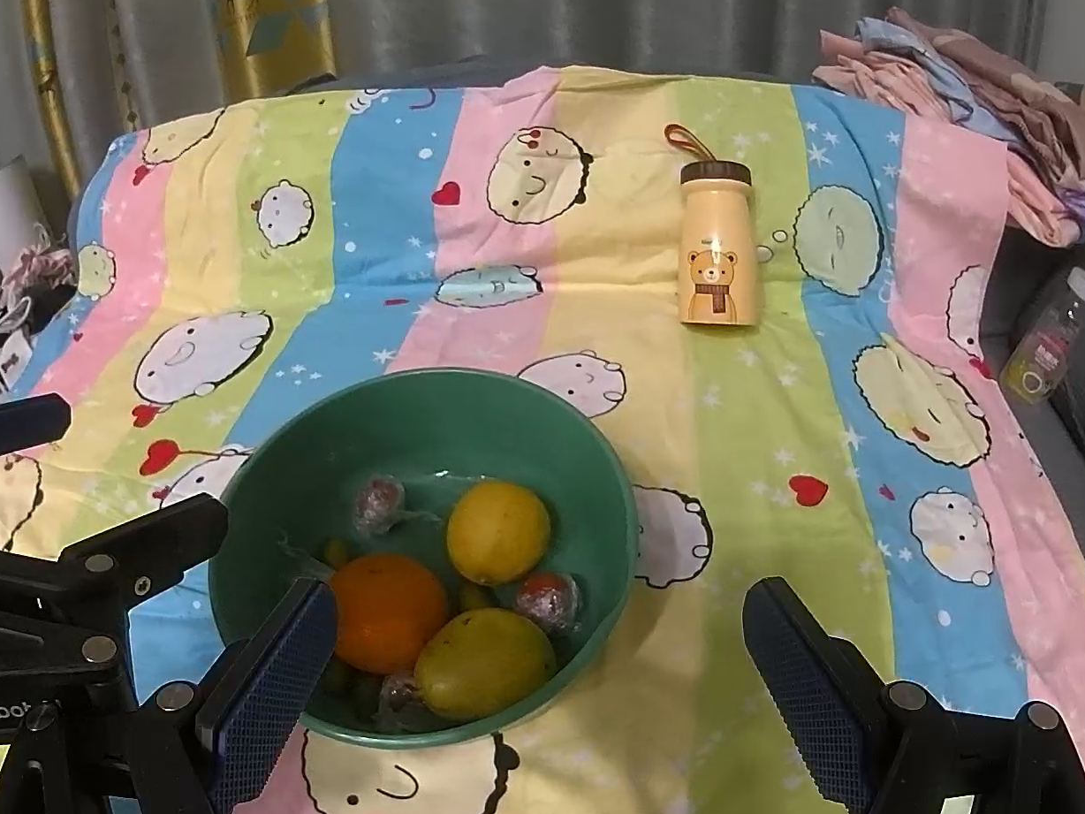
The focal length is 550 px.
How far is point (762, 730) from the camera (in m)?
0.226
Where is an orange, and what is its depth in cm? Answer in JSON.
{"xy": [389, 611], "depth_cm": 23.1}
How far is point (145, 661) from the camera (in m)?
0.253
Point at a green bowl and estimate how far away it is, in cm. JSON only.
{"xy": [610, 468], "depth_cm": 25.2}
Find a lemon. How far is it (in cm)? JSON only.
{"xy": [499, 531], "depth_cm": 27.0}
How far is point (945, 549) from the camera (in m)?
0.297
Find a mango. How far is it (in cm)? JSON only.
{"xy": [486, 664], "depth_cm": 21.5}
